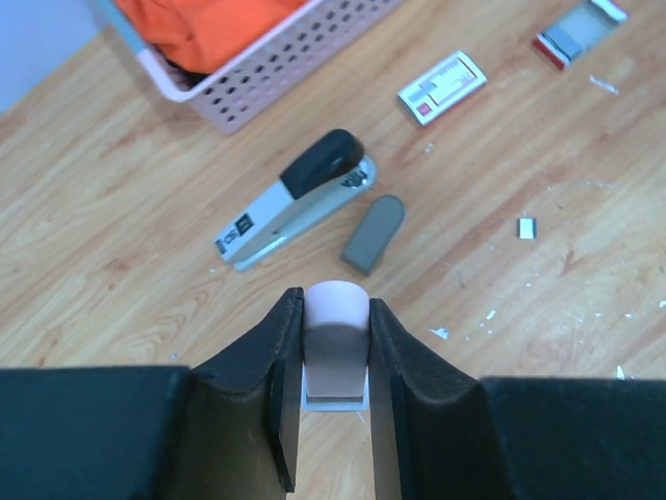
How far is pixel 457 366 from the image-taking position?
320 mm

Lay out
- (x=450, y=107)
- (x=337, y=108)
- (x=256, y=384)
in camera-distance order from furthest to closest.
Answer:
(x=337, y=108) → (x=450, y=107) → (x=256, y=384)

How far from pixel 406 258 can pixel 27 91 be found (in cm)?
45.6

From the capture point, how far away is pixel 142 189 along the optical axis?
0.40 meters

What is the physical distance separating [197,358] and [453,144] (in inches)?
11.56

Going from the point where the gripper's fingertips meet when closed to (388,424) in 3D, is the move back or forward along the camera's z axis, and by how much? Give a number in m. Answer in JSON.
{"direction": "back", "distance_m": 0.078}

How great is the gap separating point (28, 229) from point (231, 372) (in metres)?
0.45

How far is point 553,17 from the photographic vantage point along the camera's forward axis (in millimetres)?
363

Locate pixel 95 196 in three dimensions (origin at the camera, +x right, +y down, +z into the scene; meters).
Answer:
(-0.247, -0.058, 0.407)

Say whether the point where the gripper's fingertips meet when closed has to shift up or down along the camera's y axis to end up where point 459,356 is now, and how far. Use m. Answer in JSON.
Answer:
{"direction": "down", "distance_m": 0.063}

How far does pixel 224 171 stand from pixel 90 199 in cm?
14.5

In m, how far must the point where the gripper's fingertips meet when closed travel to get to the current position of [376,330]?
0.04

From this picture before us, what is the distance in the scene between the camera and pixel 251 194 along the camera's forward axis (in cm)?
37.9

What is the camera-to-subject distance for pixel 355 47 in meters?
0.39

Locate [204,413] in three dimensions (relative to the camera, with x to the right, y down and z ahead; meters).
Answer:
(-0.015, 0.017, 0.044)

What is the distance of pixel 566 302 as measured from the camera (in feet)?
1.03

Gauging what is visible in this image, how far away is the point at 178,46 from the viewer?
34.0cm

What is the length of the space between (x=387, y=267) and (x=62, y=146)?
14.38 inches

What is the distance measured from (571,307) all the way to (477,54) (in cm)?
23.7

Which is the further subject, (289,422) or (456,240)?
(456,240)

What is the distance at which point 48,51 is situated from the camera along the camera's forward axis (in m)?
0.43

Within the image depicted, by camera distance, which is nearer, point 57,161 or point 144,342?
point 144,342

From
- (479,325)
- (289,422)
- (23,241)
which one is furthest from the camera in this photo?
(23,241)

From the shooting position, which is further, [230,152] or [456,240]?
[230,152]

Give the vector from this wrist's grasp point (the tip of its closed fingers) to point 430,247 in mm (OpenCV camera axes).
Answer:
(77, -24, 193)

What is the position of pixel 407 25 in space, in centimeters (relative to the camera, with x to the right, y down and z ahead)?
(6.5, -21.8, 38.6)

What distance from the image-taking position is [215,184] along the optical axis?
0.39 m
